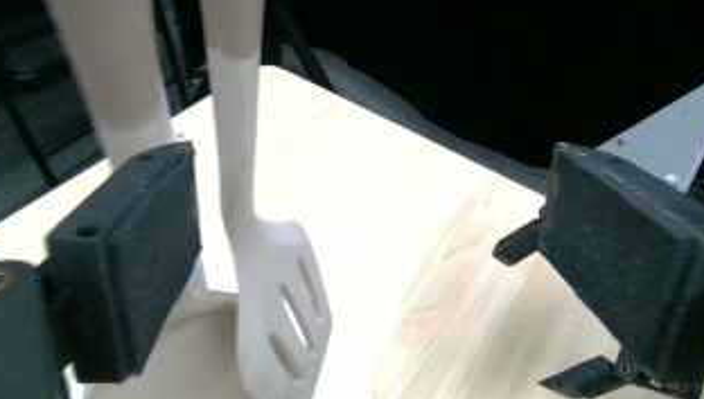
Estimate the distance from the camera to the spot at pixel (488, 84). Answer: 1.3 m or so.
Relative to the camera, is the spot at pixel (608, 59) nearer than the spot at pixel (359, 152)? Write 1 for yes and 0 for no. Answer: 0
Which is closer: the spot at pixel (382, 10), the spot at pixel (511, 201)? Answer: Pretty sure it's the spot at pixel (511, 201).
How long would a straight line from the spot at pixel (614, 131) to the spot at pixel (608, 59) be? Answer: About 0.2 m.
